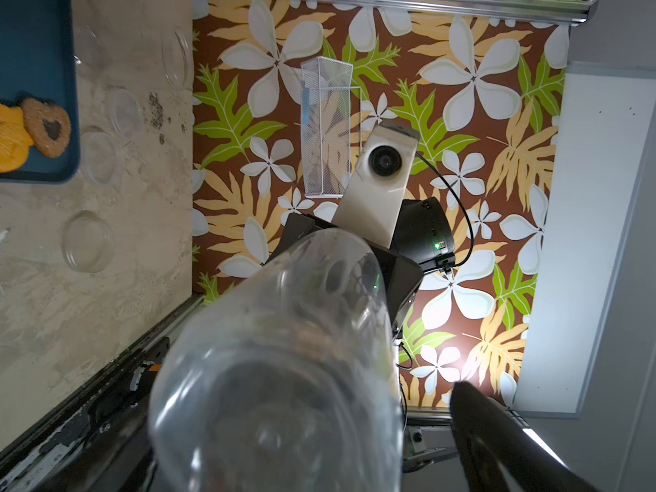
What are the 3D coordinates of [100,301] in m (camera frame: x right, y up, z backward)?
(-0.319, -0.073, -0.370)

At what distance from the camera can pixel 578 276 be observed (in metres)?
0.836

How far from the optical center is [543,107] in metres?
0.744

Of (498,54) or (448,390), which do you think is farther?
(448,390)

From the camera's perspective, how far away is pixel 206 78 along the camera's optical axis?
0.681 metres

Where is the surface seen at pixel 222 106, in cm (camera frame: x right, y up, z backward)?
(-27.2, 33.5, -69.2)

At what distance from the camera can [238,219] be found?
736 mm

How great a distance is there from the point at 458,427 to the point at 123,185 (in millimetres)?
491

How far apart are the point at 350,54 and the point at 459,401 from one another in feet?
2.573

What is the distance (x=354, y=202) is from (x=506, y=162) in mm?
732

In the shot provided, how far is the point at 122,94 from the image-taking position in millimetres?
386

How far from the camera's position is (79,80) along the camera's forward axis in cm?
31.2

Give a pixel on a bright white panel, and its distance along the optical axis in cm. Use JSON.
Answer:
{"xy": [589, 238], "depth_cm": 82.0}

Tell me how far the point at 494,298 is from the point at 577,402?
507 millimetres

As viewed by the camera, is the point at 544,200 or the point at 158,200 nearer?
the point at 158,200

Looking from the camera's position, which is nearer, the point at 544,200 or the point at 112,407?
the point at 112,407

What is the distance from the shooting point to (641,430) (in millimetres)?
1485

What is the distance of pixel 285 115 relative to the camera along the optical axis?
70.5 centimetres
